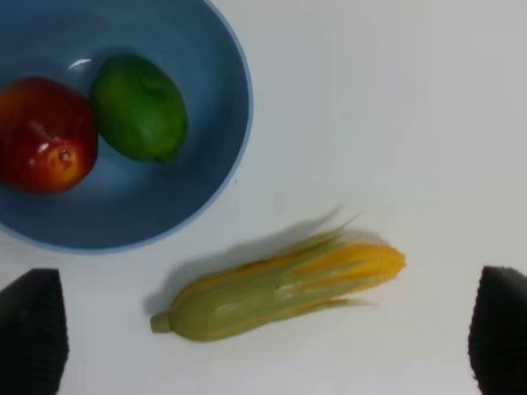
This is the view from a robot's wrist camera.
How far past the fingertips, in the pointing direction, is the bowl @ column 201, row 22?
Options: 12 inches | 20 inches
12 inches

The gripper must shift which way to line up with the bowl @ column 201, row 22, left or right?
Options: left | right
left

